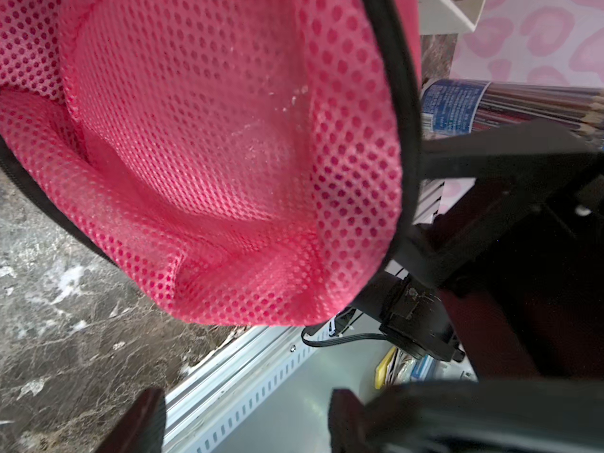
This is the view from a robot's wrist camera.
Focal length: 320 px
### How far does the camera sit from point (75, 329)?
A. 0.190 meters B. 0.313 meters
A

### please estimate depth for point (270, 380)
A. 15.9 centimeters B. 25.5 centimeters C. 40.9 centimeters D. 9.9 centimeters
C

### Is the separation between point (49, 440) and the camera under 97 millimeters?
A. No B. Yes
A

